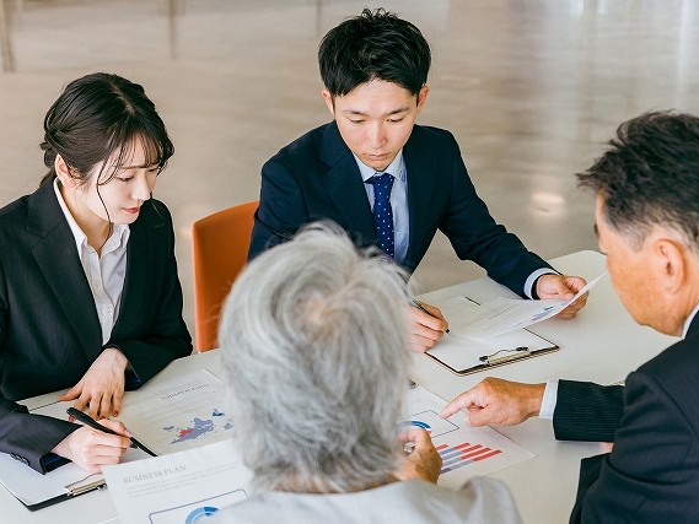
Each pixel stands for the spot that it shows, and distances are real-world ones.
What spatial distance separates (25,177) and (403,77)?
13.3 feet

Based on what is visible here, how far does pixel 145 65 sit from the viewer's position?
362 inches

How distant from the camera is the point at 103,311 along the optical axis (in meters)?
2.54

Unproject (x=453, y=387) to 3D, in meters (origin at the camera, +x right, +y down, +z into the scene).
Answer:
(0.24, 0.29, 2.37)

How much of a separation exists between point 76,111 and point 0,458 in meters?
0.81

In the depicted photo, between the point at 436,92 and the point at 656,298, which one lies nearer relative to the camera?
the point at 656,298

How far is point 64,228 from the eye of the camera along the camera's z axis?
2400 mm

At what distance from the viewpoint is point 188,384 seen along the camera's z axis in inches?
92.8

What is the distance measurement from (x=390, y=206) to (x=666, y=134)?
146cm

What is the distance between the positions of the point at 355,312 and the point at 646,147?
66cm

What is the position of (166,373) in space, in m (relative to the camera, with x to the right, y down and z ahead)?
(-0.43, 0.27, 2.42)

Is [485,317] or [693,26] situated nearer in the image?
[485,317]

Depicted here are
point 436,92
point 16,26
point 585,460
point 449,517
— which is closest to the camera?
point 449,517

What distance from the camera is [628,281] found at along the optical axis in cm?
174

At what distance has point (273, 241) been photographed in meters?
2.90

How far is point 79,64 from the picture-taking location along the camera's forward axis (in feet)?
30.0

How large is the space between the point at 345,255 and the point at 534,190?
5.02 metres

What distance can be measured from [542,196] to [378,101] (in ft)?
11.5

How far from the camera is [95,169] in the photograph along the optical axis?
7.74 ft

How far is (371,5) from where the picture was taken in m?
13.1

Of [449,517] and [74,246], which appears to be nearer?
[449,517]

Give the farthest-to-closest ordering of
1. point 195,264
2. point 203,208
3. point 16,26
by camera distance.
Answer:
point 16,26
point 203,208
point 195,264

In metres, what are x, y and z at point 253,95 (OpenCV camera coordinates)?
(-0.77, -1.35, 8.22)
